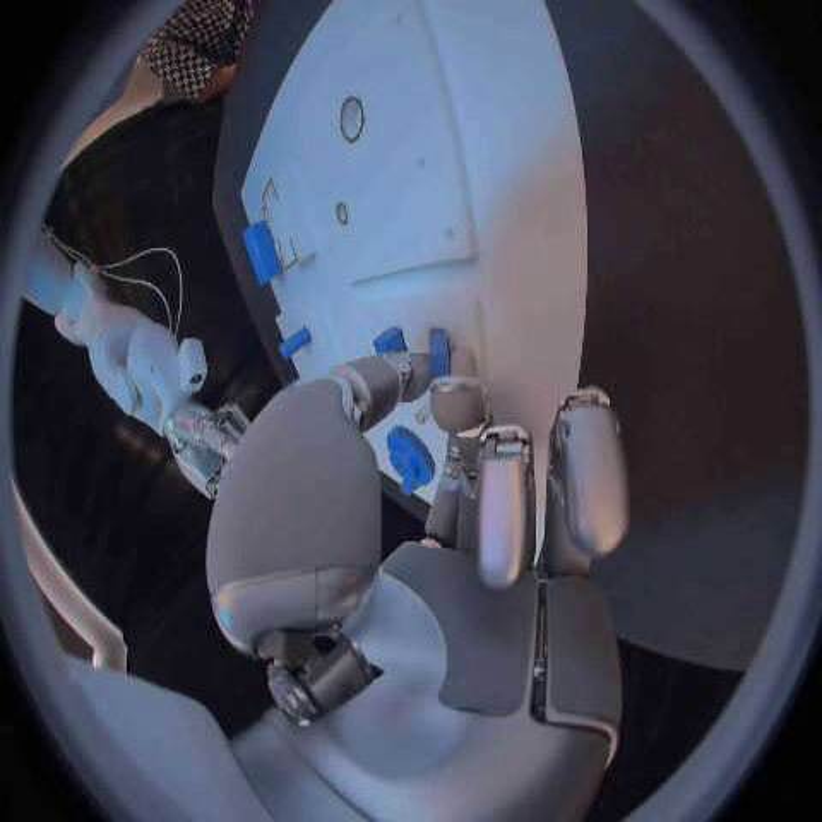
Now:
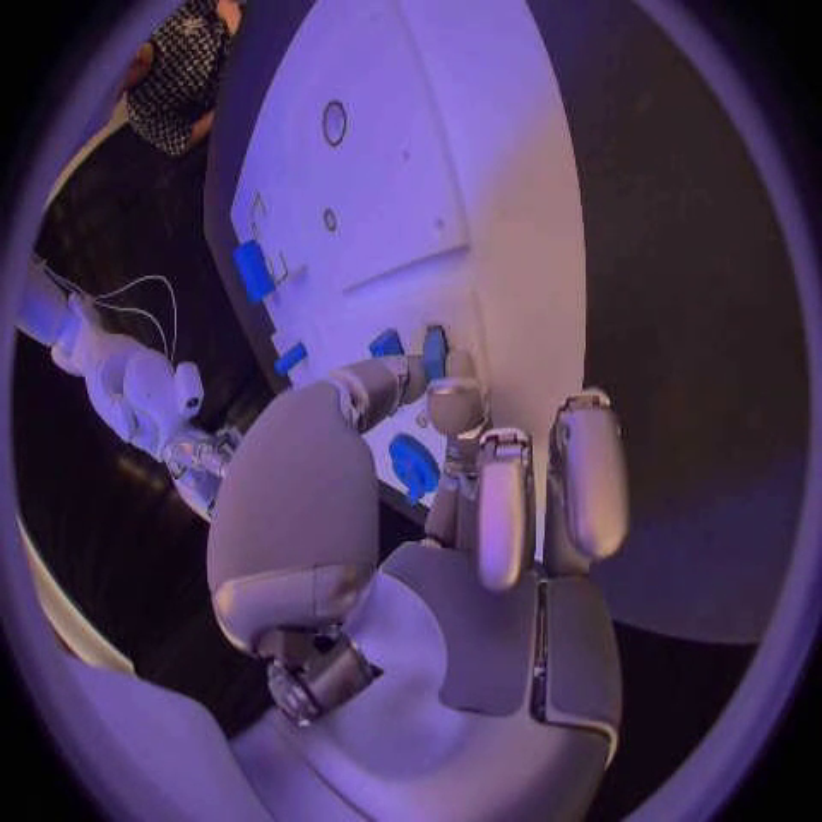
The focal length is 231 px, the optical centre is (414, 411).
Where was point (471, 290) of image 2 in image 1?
[476, 299]
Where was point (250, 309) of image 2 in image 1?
[256, 288]
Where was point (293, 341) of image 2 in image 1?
[298, 326]
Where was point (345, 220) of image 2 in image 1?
[357, 216]
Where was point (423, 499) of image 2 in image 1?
[419, 490]
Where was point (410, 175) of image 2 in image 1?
[423, 182]
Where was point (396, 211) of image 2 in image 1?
[408, 215]
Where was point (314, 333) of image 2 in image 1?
[319, 320]
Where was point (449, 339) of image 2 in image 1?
[452, 340]
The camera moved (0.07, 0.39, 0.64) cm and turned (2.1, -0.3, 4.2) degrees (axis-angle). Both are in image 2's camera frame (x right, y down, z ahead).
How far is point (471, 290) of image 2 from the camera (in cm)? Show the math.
Match in image 1: (476, 299)
Lens distortion: too large to triangulate
Depth ≈ 11.0 cm
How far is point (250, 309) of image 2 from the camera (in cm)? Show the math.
Match in image 1: (256, 288)
Lens distortion: too large to triangulate
Depth ≈ 33.4 cm
